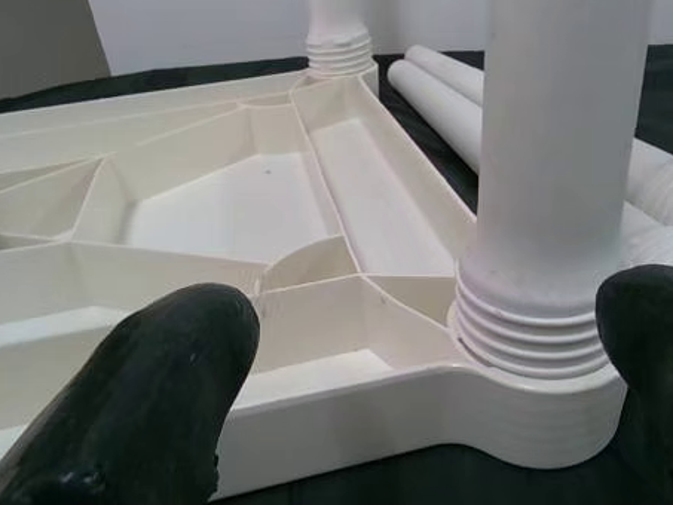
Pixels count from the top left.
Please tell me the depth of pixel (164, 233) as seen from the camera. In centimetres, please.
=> 33.1 centimetres
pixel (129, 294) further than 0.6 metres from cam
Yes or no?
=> no
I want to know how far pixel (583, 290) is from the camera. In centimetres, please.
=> 16.4 centimetres
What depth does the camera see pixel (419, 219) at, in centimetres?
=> 29.4 centimetres
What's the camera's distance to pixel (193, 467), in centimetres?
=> 7.5 centimetres
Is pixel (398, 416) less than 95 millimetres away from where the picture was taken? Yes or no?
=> no
